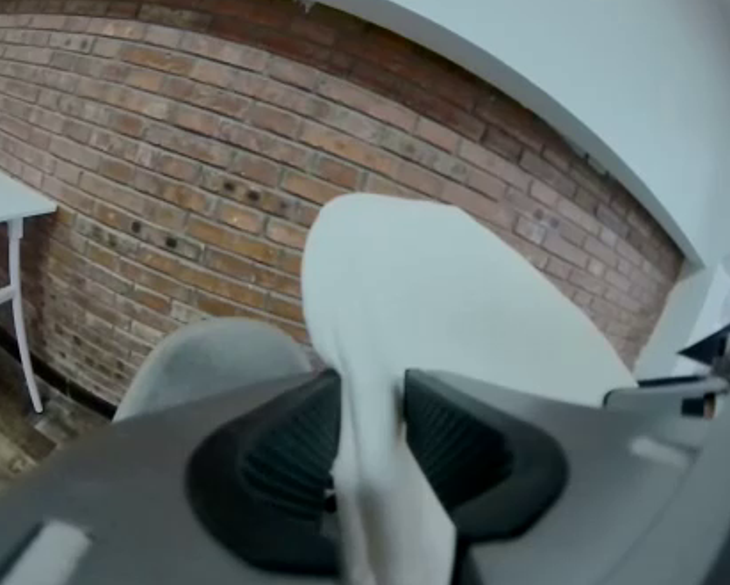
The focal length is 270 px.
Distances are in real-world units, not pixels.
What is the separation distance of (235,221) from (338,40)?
485 millimetres

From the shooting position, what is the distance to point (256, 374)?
0.453 meters

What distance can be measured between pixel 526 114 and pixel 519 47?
0.704 feet

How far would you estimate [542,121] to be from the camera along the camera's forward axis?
0.559m

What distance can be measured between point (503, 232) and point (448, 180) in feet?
0.720

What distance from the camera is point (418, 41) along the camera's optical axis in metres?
0.418

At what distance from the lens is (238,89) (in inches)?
17.91

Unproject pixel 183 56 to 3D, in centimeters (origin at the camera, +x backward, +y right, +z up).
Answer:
(-39.8, -43.0, 52.6)

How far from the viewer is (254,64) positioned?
0.436m

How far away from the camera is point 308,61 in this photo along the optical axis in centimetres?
44.9

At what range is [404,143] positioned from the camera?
1.797ft

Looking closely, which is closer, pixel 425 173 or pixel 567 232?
pixel 425 173

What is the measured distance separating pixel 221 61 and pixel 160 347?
1.976 ft

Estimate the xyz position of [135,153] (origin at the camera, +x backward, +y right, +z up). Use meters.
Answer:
(-0.470, -0.558, 0.309)

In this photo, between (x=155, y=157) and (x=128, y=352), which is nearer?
(x=155, y=157)

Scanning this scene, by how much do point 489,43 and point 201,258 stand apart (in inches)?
31.53

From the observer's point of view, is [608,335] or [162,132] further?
[608,335]

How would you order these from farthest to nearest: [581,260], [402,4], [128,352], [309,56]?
[581,260], [128,352], [309,56], [402,4]

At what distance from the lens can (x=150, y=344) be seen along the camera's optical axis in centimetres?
66.0

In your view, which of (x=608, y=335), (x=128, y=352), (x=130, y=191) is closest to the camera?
(x=130, y=191)

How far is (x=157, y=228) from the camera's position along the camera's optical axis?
54.7 cm

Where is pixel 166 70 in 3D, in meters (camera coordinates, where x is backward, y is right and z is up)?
(-0.404, -0.476, 0.497)

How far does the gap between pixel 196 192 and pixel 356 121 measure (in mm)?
406
